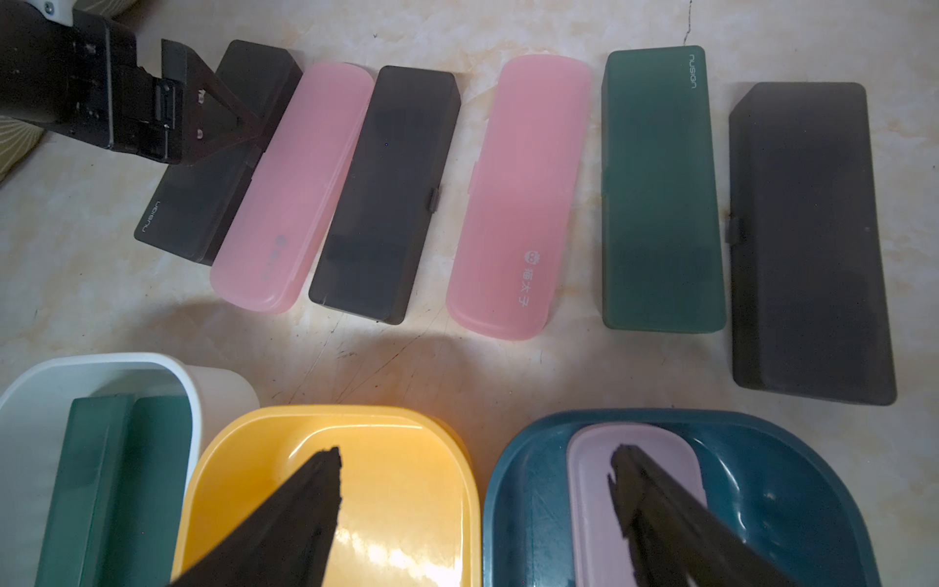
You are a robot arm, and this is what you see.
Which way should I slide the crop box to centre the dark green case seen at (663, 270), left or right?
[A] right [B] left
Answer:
[A]
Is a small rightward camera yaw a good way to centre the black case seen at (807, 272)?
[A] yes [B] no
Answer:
[A]
